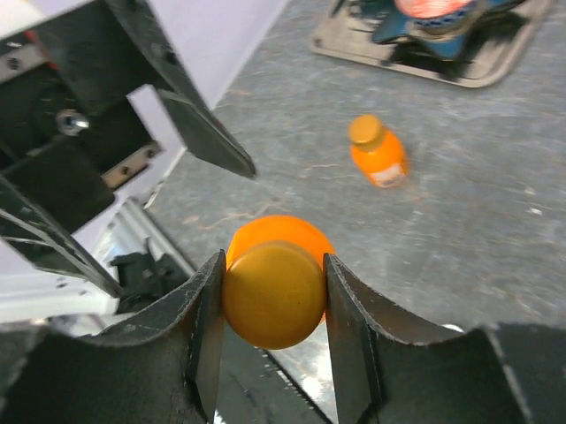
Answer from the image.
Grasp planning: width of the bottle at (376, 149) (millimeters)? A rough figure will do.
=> Something like 59 mm.
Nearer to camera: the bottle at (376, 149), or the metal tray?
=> The bottle is in front.
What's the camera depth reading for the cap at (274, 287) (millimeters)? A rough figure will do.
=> Roughly 126 mm.
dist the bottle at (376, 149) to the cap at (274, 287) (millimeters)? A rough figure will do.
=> approx 329 mm
